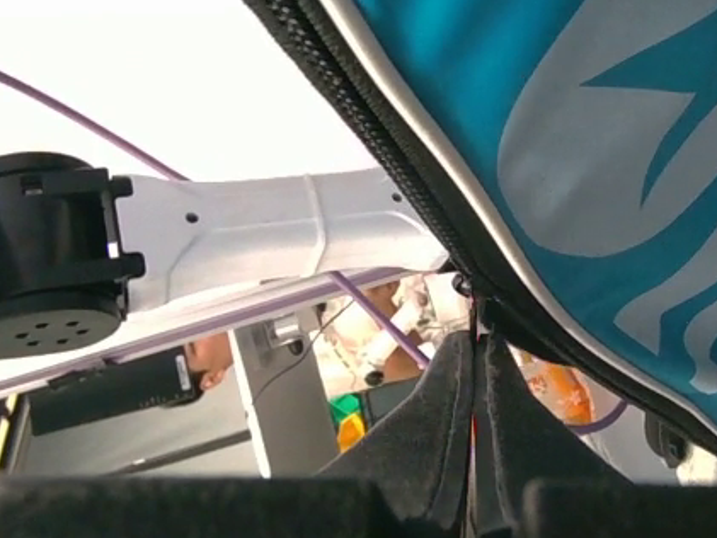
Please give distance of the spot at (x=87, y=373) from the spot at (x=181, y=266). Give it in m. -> ~0.557 m
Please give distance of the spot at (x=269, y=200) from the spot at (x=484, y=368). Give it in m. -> ~0.339 m
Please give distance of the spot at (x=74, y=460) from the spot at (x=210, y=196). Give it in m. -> ~3.549 m
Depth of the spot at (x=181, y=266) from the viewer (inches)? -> ~16.7 in
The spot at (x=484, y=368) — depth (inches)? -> ~4.6 in
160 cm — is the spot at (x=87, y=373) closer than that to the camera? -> Yes
